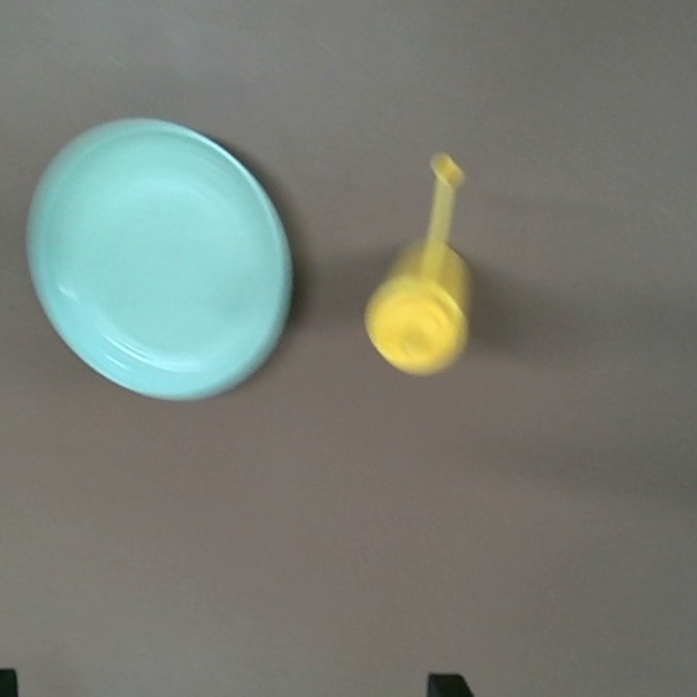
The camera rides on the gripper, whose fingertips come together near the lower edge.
Viewed through the wrist-mounted camera, the yellow squeeze bottle at (416,314) is displaced vertically from the gripper's boresight by 9.8 cm up.
Viewed through the wrist-mounted camera, the plate at (155,242) is displaced vertically from the gripper's boresight by 16.2 cm up.
Measured against the claw, the yellow squeeze bottle at (416,314) lies right.
Compared with the fingertips, the plate at (155,242) sits off to the side by 7.5 cm to the left.
The remaining forward travel before the fingers are even with the plate at (155,242) is 37.9 cm.
To be level with the yellow squeeze bottle at (416,314), the gripper must still advance 20.1 cm.
